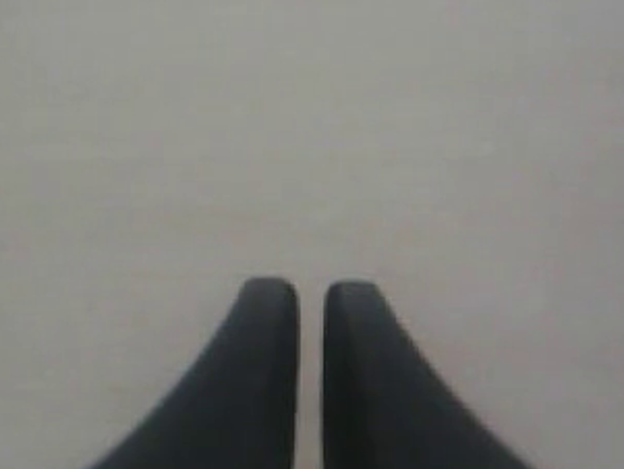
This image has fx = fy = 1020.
Operator: Point [262, 364] and point [419, 204]: how much farther off is the second one? (Unit: cm)
Robot: It's 32 cm deeper.
Operator: Depth to point [61, 150], please. (Unit: cm)
Robot: It's about 47 cm away.
Operator: In the actual world, point [438, 200] is how far from point [413, 335]? (Unit: cm)
Robot: roughly 8 cm
Operator: How far off is point [262, 364] from point [419, 204]? (Unit: cm)
Robot: I get 33 cm.
